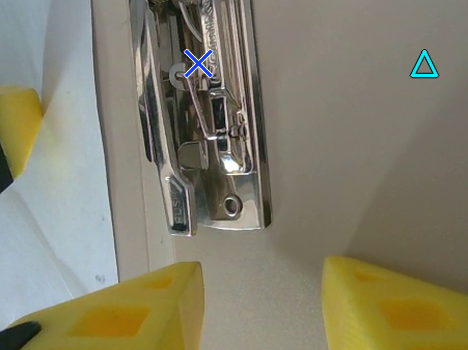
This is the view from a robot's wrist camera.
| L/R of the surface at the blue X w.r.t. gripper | Left. |
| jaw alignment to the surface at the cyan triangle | 1 in right / 2 in up. |
